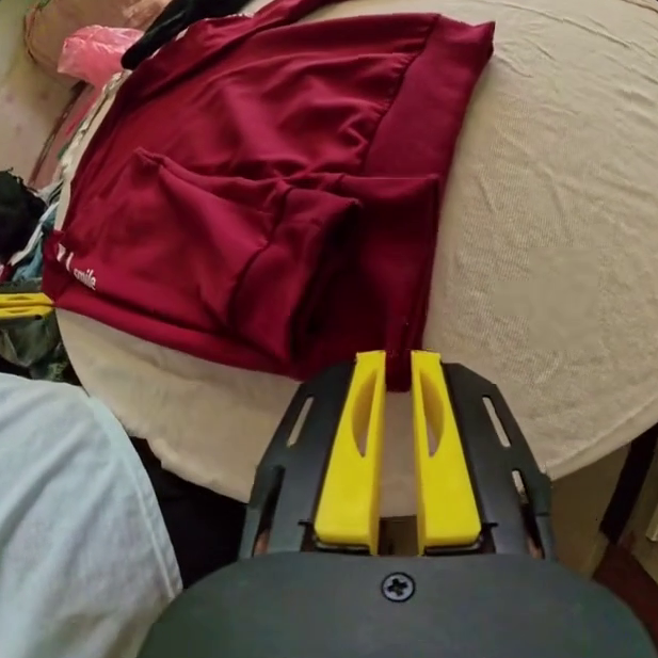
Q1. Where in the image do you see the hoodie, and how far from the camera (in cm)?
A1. x=275, y=148, 22.2 cm

